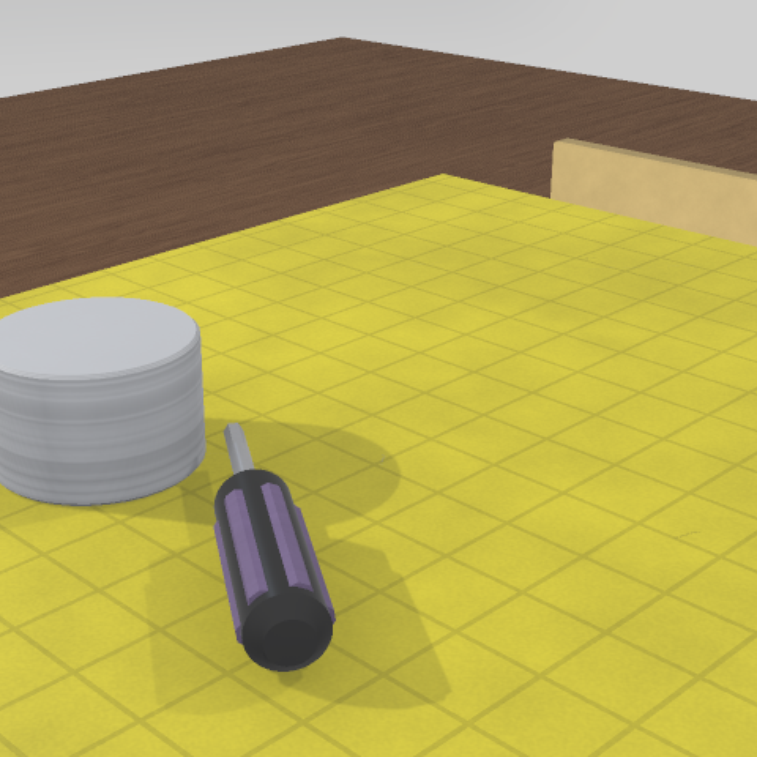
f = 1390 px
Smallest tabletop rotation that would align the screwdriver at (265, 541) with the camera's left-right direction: 78°
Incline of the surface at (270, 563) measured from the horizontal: 9°
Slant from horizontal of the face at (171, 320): 0°
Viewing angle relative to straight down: 67°
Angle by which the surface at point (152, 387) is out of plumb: 0°
